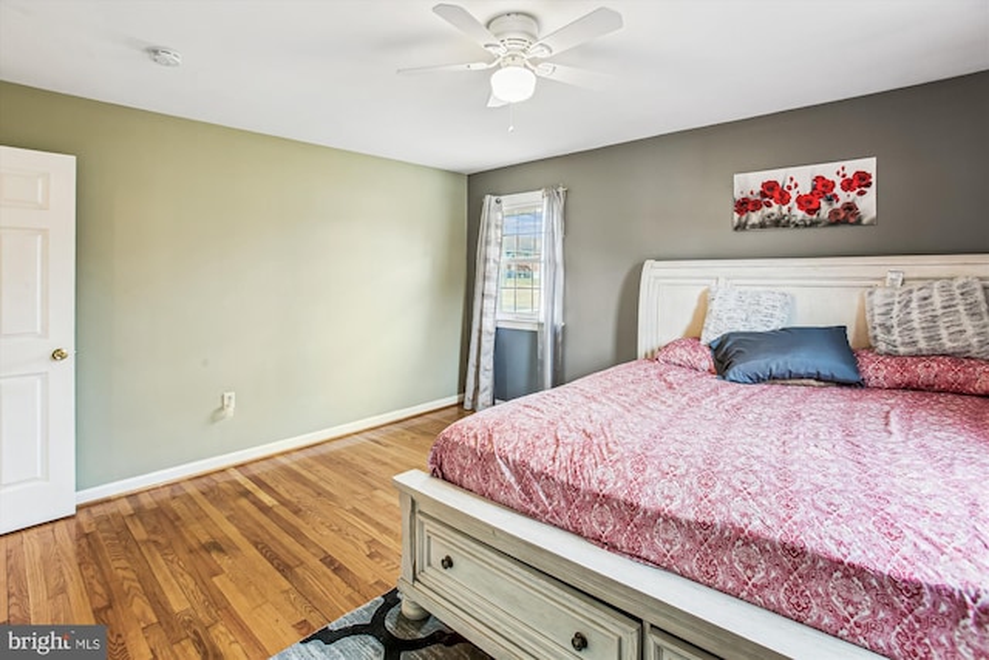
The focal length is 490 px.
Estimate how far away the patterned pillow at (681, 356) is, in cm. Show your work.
Edges: (654, 356), (716, 370)
Physical size: about 38.8 cm
Size in pixels = sqrt((716 - 654)^2 + (370 - 356)^2) = 64 px
Depth = focal length * physical size / size in pixels = 490 * 38.8 / 64 = 297.1 cm
